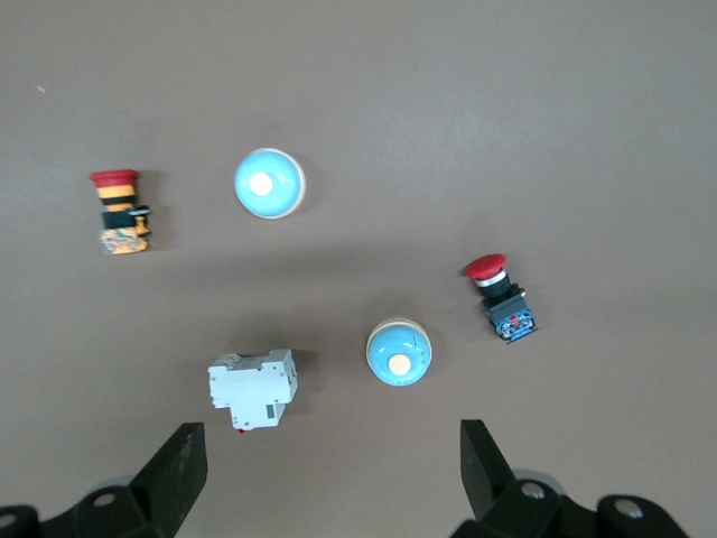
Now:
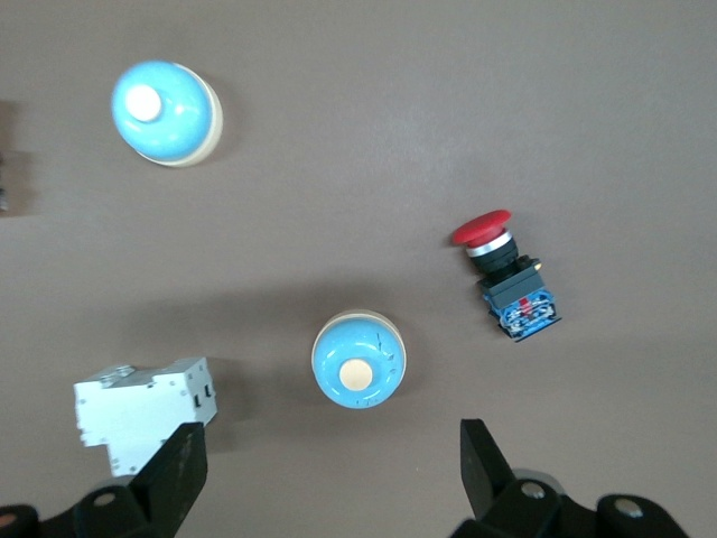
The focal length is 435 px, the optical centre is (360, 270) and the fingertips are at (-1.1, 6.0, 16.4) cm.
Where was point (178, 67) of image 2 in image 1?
[279, 154]
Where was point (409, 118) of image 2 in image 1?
[437, 187]
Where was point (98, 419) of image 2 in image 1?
[224, 390]
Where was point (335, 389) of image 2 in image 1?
[384, 373]
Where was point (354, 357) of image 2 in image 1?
[398, 353]
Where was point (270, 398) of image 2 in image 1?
[336, 377]
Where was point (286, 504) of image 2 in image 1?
[346, 451]
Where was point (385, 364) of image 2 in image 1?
[419, 357]
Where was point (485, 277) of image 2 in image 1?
[487, 298]
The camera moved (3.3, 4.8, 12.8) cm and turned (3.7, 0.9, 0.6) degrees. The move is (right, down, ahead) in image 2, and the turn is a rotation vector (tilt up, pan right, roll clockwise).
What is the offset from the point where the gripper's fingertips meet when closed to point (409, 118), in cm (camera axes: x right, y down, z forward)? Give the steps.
Match in image 1: (437, 187)
Lens distortion: small
Without the rotation = (437, 187) rotated by (-3.7, -0.9, -0.6) degrees = (429, 215)
Parallax in y = 215 - 118 = 97 px
Pixels from centre = 215 - 270 = -55 px
Depth = (focal length · move down - pixels from centre · move ahead) / parallax = (435 · 4.8 - (-55) · 12.8) / 97 = (2088 - (-704)) / 97 = 2792 / 97 = 28.8 cm
Right of the camera = (x - centre x) · depth / focal length = (409 - 360) · 28.8 / 435 = 3.2 cm
Down from the camera = (y - centre y) · depth / focal length = (118 - 270) · 28.8 / 435 = -10.1 cm
Offset = (right, down, depth) - fingertips = (3.2, -10.1, 28.8) - (-1.1, 6.0, 16.4) = (4.3, -16.1, 12.4) cm
Would closing now pinch that exact spot? no
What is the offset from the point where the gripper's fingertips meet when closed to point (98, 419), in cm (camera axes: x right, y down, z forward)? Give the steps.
Match in image 1: (224, 390)
Lens distortion: small
Without the rotation = (224, 390) rotated by (-3.7, -0.9, -0.6) degrees = (215, 423)
Parallax in x = 215 - 98 = 117 px
Pixels from centre = 215 - 360 = -145 px
Depth = (focal length · move right - pixels from centre · move ahead) / parallax = (435 · 3.3 - (-145) · 12.8) / 117 = (1435.5 - (-1856)) / 117 = 3291.5 / 117 = 28.1 cm
Right of the camera ≈ -17.2 cm
Down from the camera ≈ 9.8 cm
Offset = (right, down, depth) - fingertips = (-17.2, 9.8, 28.1) - (-1.1, 6.0, 16.4) = (-16.1, 3.8, 11.7) cm
Would closing now pinch that exact spot? no
